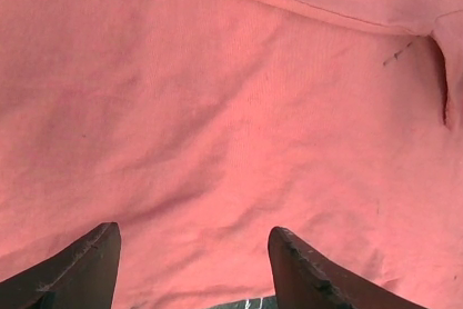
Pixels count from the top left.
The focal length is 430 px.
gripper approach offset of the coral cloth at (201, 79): 129mm.
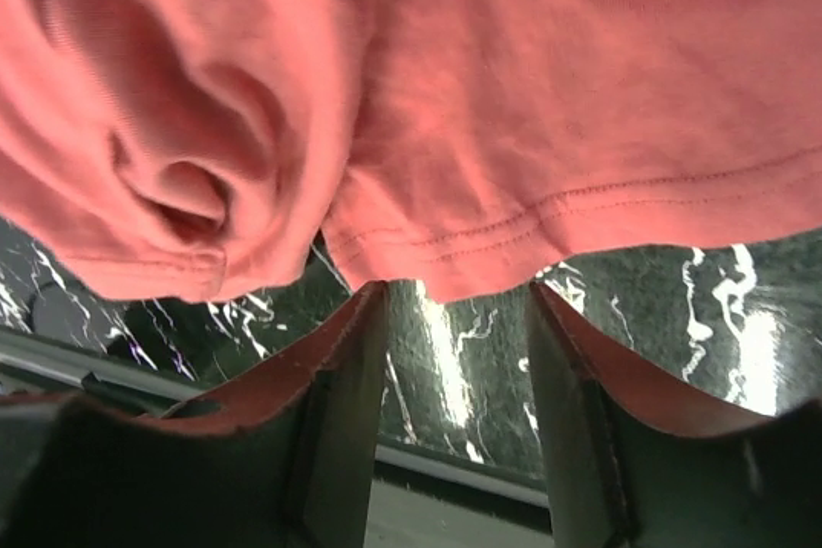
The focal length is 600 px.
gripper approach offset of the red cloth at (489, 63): 60mm.
